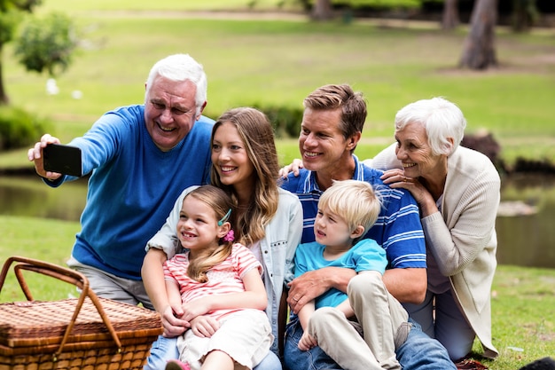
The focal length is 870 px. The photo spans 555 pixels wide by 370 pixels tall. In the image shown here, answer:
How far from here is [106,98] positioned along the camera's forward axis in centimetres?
2484

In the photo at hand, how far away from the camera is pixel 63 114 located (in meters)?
23.0

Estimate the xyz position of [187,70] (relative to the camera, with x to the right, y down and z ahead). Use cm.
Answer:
(-44, -55, 420)

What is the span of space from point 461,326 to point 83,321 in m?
2.30

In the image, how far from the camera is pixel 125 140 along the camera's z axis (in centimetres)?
425

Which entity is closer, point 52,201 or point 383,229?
point 383,229

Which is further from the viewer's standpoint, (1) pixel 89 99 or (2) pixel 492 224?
(1) pixel 89 99

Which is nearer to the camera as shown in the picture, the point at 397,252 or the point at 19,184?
the point at 397,252

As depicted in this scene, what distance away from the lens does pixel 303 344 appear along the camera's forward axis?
3.83m

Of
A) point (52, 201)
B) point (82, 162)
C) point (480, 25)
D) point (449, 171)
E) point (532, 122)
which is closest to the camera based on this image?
point (82, 162)

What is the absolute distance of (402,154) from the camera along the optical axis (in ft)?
13.8

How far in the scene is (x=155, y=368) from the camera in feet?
12.1

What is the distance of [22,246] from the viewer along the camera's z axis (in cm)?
894

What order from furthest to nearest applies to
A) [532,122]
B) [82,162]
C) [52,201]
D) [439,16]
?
[439,16] > [532,122] > [52,201] > [82,162]

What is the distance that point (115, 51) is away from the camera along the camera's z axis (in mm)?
31656

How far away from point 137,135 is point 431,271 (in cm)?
169

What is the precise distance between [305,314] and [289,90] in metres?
21.5

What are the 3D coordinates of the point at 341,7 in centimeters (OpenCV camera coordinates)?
(305, -841, 4112)

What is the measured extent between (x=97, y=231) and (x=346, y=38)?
30.0 meters

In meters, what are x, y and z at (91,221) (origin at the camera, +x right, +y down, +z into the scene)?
(-0.95, 0.19, 4.42)

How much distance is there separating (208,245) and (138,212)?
51cm

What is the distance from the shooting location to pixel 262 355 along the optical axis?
12.3ft

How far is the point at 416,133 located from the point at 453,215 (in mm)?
484
